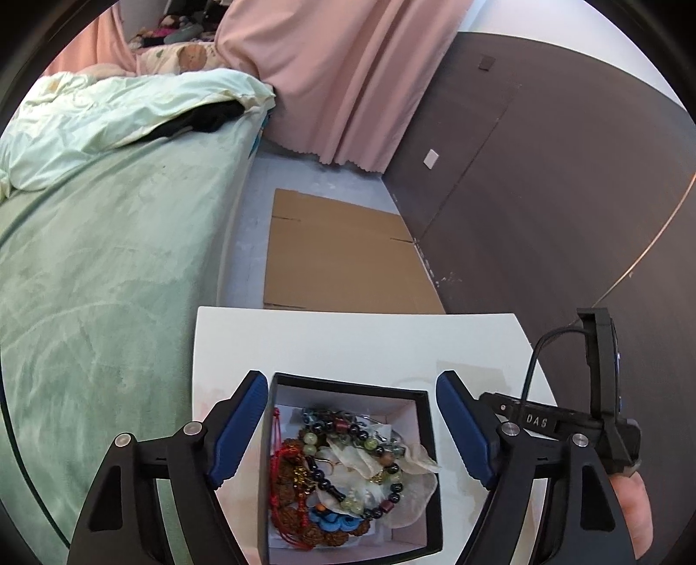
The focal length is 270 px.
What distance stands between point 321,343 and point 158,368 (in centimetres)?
14.2

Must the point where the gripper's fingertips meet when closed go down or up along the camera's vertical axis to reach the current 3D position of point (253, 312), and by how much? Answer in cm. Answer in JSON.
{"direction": "up", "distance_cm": 2.6}

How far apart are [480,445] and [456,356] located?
0.761ft

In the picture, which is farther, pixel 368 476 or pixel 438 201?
pixel 438 201

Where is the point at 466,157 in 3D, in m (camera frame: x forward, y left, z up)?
(0.927, -0.483, 0.605)

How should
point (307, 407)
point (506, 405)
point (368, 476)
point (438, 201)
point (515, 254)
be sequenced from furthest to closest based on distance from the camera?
point (438, 201) > point (515, 254) > point (506, 405) > point (307, 407) > point (368, 476)

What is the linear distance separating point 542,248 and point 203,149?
2.895ft

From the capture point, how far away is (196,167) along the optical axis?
34.0 centimetres

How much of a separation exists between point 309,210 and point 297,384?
1.088m

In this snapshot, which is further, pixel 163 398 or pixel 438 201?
pixel 438 201

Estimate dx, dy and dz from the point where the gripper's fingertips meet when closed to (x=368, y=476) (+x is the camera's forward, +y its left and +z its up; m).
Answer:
(0.009, -0.011, -0.072)

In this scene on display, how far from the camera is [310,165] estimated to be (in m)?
1.422

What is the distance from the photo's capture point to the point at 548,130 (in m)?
0.548

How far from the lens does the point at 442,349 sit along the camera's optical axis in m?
0.281

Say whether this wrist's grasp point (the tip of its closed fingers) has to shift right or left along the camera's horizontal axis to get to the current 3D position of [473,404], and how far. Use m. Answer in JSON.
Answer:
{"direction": "right", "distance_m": 0.043}

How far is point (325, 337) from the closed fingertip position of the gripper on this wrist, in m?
0.110

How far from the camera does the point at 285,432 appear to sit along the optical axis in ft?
0.560

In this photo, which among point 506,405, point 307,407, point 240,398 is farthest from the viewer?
point 506,405

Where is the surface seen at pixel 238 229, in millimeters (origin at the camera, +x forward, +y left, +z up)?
(904, 412, 268)

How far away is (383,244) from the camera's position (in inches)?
45.40

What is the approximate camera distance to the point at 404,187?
136.3 centimetres

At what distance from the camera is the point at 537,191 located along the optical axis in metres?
0.633

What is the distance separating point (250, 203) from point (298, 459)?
1.090 metres

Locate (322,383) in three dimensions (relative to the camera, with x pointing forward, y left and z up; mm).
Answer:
(153, 16, -48)

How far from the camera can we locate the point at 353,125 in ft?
4.033

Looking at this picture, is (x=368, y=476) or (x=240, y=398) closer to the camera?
(x=240, y=398)
